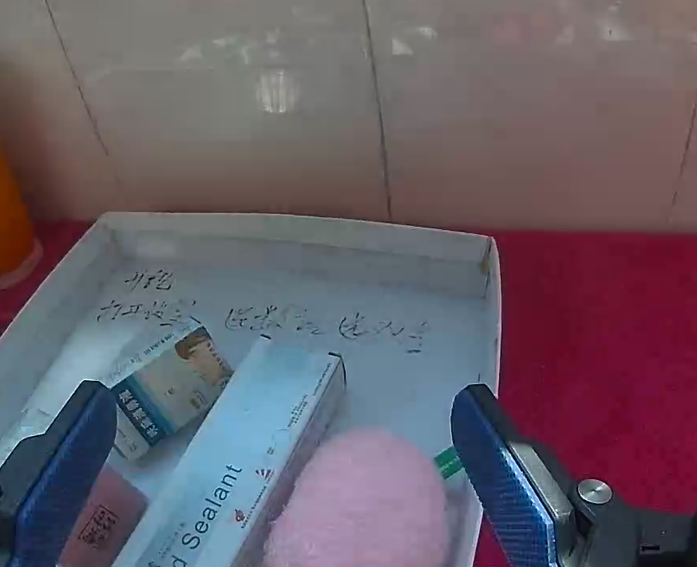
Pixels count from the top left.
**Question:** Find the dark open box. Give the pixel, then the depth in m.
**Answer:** I don't see a dark open box.

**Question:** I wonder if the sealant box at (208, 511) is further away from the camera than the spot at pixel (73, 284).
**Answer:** No.

